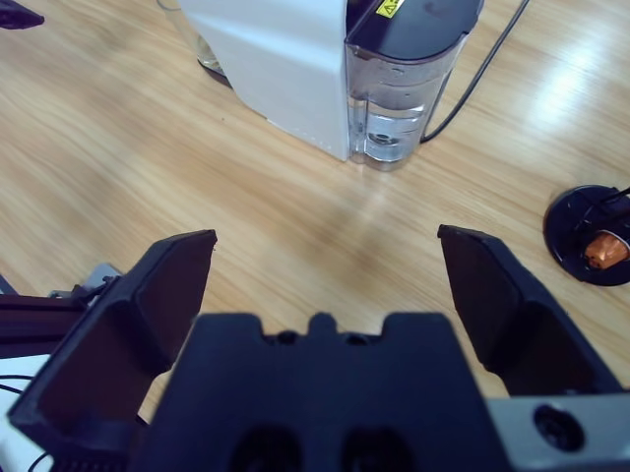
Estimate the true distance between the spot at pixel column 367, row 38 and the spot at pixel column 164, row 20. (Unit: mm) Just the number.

438

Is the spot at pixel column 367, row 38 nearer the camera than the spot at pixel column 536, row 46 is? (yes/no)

Yes.

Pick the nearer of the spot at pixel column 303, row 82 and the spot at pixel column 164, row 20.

spot at pixel column 303, row 82

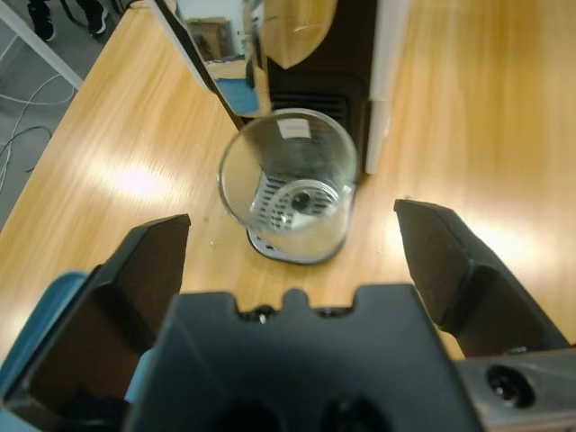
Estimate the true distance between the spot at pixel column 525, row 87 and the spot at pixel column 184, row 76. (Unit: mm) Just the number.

366

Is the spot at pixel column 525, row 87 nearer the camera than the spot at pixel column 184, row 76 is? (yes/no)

Yes.

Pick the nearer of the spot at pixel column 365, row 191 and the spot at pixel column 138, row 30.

spot at pixel column 365, row 191

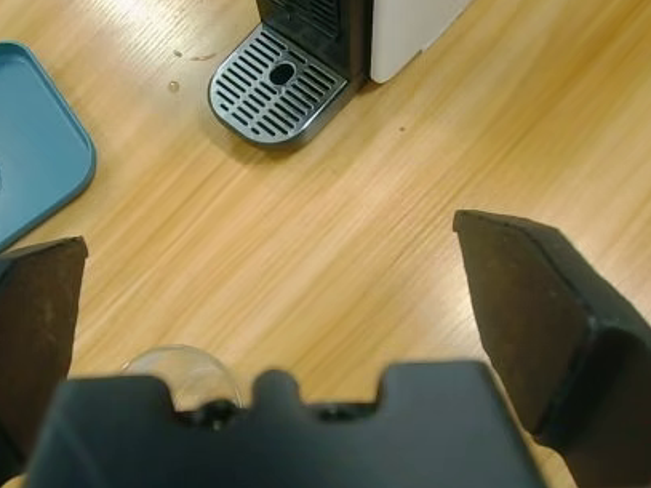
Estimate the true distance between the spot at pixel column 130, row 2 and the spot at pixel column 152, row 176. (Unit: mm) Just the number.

168

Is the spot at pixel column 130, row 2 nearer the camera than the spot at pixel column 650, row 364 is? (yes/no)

No.

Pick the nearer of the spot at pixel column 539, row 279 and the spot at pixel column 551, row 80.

spot at pixel column 539, row 279

